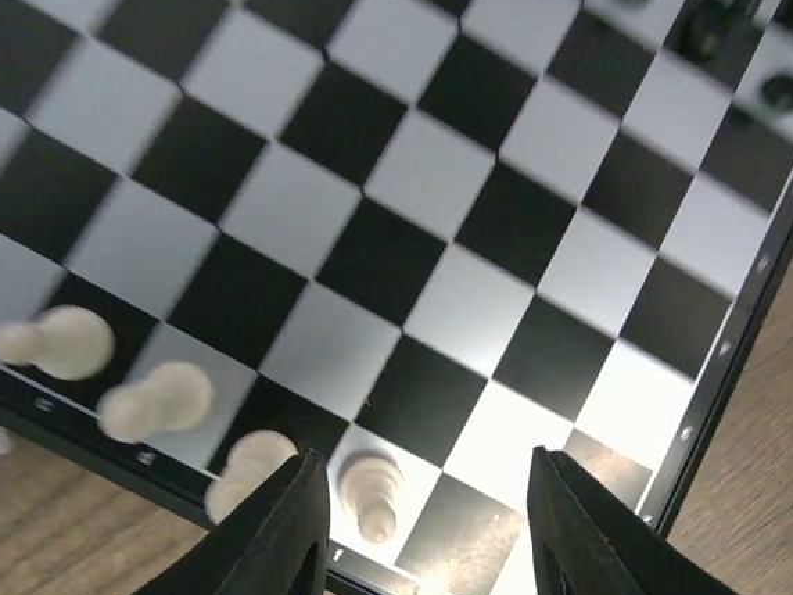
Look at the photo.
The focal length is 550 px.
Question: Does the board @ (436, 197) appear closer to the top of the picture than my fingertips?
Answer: Yes

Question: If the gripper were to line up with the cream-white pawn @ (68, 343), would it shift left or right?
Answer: left

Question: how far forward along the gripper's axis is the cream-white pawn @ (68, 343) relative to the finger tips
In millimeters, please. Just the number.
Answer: 50

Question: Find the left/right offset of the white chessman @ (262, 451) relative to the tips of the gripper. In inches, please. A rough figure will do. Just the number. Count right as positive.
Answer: -2

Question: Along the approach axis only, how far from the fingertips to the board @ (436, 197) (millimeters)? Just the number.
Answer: 96

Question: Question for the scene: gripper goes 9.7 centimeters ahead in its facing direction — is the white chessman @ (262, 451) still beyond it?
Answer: No

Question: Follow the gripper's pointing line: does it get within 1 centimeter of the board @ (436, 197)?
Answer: No

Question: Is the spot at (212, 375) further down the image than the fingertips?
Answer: No

